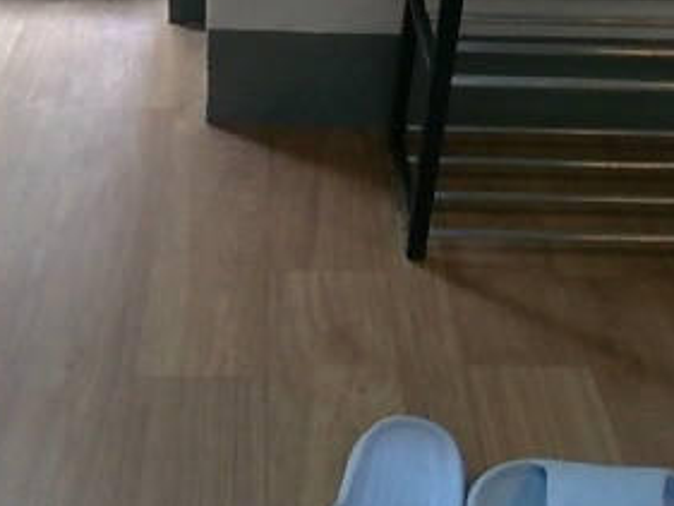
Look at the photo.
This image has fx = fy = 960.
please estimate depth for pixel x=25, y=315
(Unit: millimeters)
804 mm.

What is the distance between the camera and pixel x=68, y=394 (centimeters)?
74 cm.

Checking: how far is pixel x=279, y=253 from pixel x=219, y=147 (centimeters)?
19 cm.

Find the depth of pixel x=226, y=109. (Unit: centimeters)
106 cm.

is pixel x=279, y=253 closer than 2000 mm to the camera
Yes.

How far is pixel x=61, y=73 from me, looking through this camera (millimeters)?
1146 mm.

